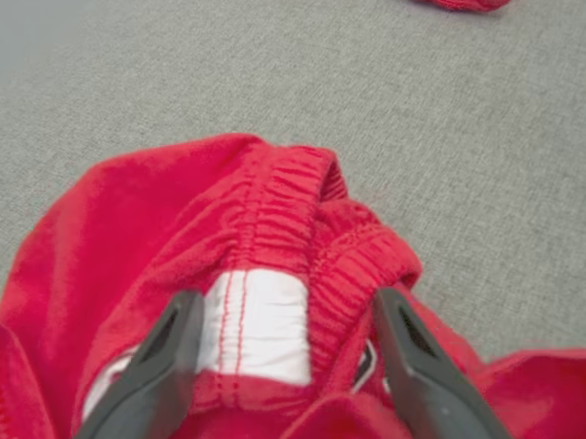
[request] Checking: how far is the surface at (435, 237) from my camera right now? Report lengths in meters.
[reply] About 0.164 meters
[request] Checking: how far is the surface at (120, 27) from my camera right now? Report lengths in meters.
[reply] About 0.287 meters
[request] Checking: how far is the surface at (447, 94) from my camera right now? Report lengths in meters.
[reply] About 0.211 meters
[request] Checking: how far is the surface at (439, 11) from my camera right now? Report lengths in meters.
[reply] About 0.254 meters
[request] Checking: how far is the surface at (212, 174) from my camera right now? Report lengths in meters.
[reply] About 0.139 meters
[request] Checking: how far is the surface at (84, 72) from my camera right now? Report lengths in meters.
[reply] About 0.261 meters
